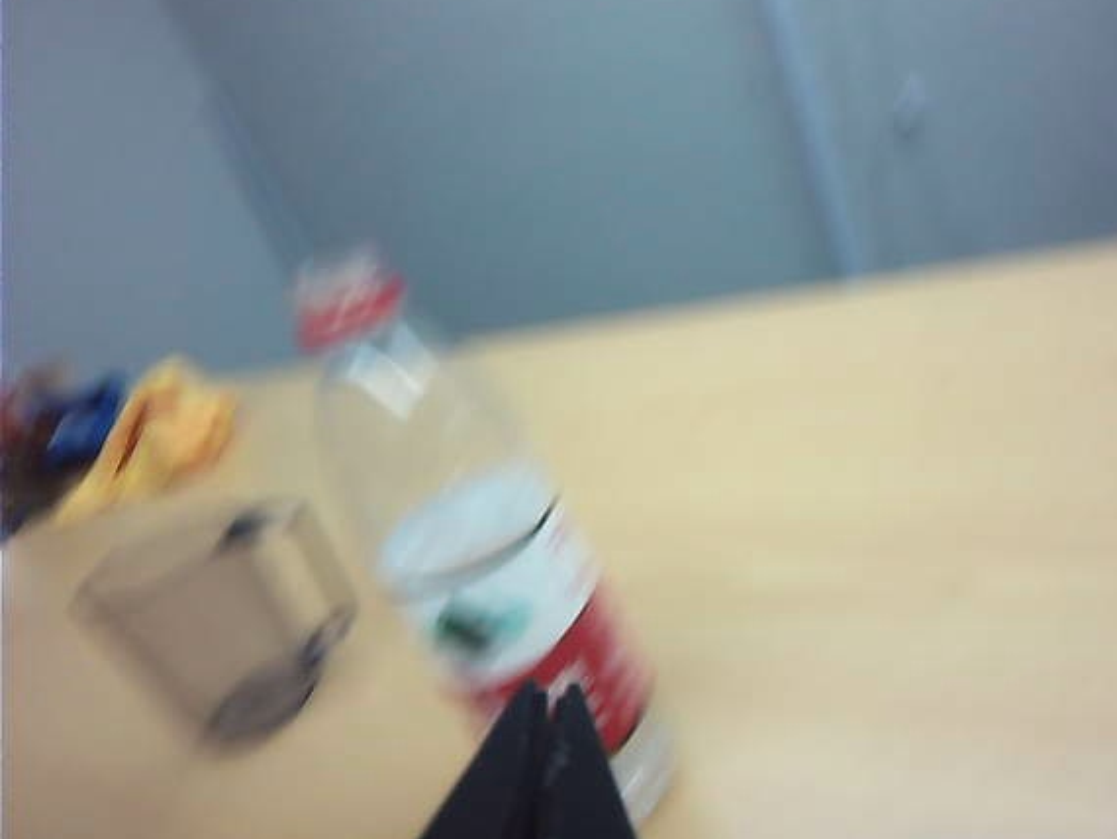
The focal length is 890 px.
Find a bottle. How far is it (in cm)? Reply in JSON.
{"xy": [481, 559], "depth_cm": 27.0}
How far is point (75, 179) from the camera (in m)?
2.072
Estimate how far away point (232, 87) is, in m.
2.388
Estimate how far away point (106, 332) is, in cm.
212.5
